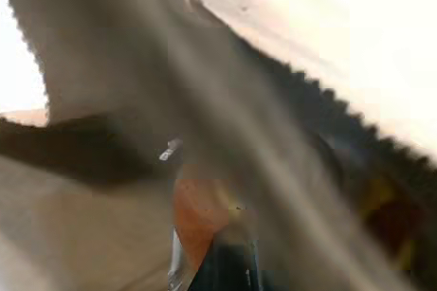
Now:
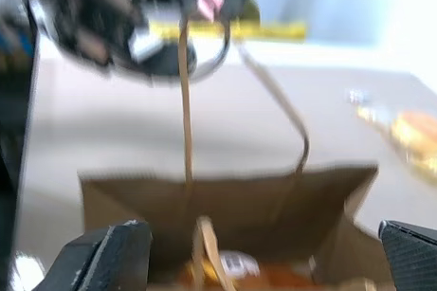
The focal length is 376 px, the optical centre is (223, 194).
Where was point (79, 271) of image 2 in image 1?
on the gripper
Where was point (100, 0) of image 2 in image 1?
out of view
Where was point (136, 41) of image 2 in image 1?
out of view
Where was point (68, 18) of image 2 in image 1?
out of view
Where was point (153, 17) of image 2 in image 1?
out of view
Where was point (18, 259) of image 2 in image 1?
out of view
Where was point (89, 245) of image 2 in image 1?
on the gripper
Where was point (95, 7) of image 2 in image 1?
out of view
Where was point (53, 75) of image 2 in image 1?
out of view
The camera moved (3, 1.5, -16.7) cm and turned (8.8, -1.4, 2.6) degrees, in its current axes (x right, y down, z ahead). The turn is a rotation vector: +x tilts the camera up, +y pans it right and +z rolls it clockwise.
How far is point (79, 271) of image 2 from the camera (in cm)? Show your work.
Match in image 1: it moves with the camera, so can't triangulate
Estimated depth ≈ 6.7 cm
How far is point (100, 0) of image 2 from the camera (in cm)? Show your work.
Match in image 1: out of view, so can't triangulate
Estimated depth ≈ 23.2 cm
